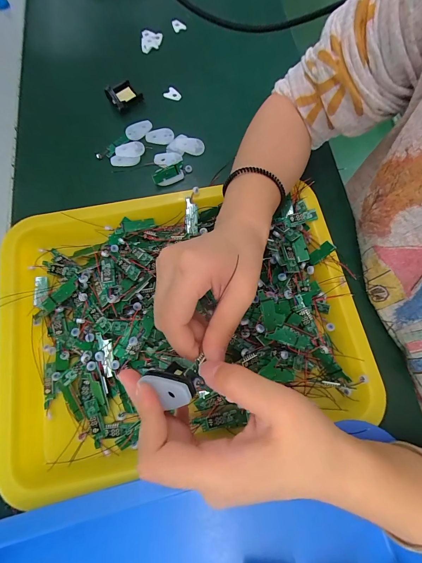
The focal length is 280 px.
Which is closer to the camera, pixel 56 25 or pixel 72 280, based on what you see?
pixel 72 280

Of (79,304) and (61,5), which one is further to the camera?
(61,5)

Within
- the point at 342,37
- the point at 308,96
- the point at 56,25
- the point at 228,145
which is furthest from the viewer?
the point at 56,25

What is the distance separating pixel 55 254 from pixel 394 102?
348 mm

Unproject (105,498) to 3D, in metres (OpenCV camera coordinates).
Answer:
(-0.080, 0.164, 0.211)

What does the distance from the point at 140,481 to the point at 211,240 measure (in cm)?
19.3

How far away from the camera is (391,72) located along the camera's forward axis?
0.668 feet

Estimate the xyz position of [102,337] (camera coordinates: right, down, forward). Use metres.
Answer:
(-0.101, 0.052, 0.260)

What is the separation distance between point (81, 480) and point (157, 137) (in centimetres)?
37.3

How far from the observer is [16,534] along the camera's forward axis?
202mm

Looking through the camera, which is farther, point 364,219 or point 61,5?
point 61,5

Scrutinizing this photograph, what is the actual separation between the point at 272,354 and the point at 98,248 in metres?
0.213

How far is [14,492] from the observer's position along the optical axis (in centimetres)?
22.1

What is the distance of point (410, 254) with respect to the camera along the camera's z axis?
236mm

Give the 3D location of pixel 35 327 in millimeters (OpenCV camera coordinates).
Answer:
(-175, 46, 278)

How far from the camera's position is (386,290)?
0.875 ft

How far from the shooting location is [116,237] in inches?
11.83

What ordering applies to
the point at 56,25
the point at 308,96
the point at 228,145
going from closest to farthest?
the point at 308,96, the point at 228,145, the point at 56,25

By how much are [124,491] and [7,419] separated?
12.6 centimetres

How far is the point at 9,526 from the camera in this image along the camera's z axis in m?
0.204

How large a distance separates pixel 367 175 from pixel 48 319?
0.373 m

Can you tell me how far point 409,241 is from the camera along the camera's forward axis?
0.760ft

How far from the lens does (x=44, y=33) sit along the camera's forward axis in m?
0.440
